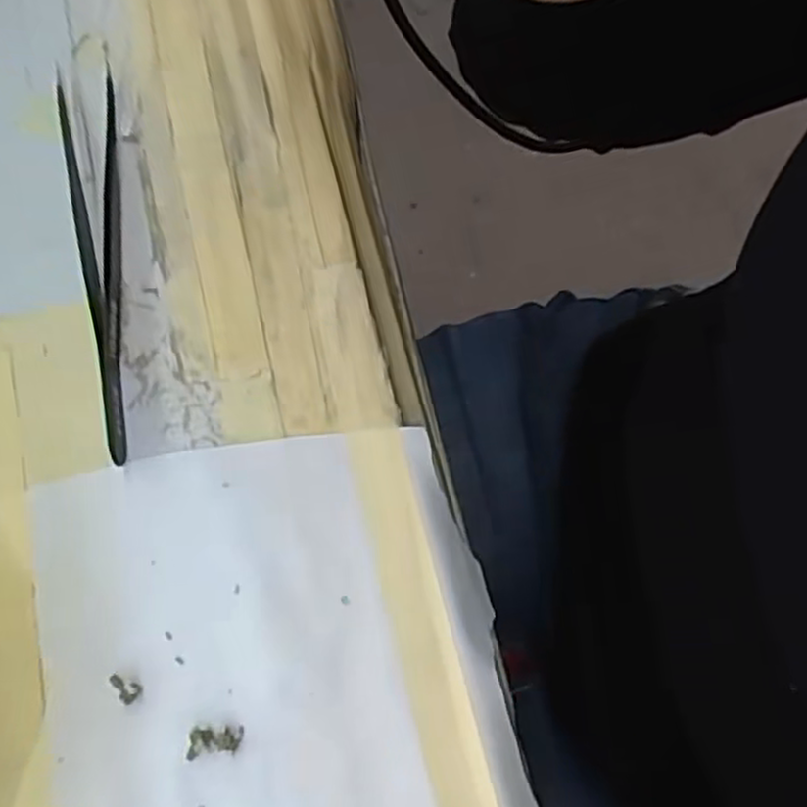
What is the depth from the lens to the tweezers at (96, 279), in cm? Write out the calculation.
Edge pixels: (64, 92), (112, 460)
Actual span across the line of sight: about 10.8 cm
Span in the image = sqrt((112 - 64)^2 + (460 - 92)^2) = 371 px
Focal length: about 730 px
Distance = focal length * actual span / span in the image = 730 * 10.8 / 371 = 21.3 cm
